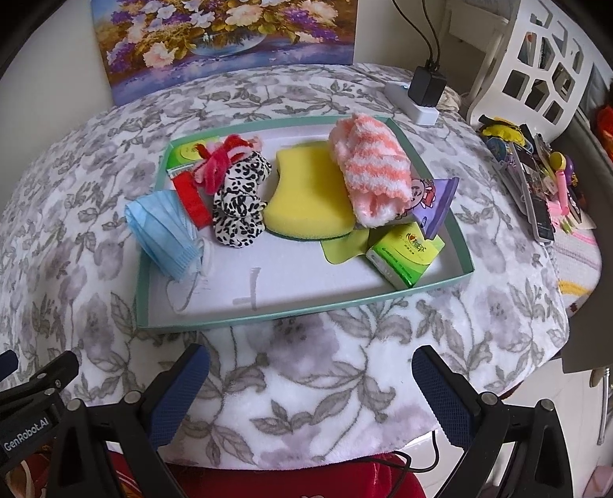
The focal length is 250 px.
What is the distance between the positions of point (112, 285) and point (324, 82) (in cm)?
46.5

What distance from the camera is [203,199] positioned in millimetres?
220

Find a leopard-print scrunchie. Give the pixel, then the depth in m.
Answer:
(239,205), 0.193 m

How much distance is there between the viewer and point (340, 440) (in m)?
0.14

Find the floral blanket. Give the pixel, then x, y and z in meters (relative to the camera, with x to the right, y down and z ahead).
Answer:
[324,371], at (0.014, 0.094, 0.170)

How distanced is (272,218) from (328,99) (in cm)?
28.8

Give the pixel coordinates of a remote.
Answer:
[538, 193]

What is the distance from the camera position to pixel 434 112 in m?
0.33

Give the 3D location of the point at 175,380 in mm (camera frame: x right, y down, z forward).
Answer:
(-48, 47, 70)

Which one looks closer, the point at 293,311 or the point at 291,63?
the point at 293,311

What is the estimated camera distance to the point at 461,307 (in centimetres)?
19.7

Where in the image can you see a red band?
[191, 199]

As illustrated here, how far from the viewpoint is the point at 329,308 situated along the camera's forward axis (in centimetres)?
17.1

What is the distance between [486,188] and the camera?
281 millimetres

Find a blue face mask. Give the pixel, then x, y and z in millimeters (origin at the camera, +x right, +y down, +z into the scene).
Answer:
(161, 228), at (-121, -19, 178)

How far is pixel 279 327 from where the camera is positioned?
18.6cm

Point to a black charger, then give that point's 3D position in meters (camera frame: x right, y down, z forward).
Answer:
(419, 93), at (0.182, -0.260, 0.310)

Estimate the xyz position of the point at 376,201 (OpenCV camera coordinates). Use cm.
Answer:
(5.2, -3.7, 17.7)

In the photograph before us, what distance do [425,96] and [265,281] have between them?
0.37m

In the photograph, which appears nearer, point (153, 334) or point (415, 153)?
point (153, 334)

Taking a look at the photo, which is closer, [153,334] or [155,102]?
[153,334]

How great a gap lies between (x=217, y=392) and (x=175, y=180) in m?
0.18

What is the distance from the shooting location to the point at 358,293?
20.1 centimetres
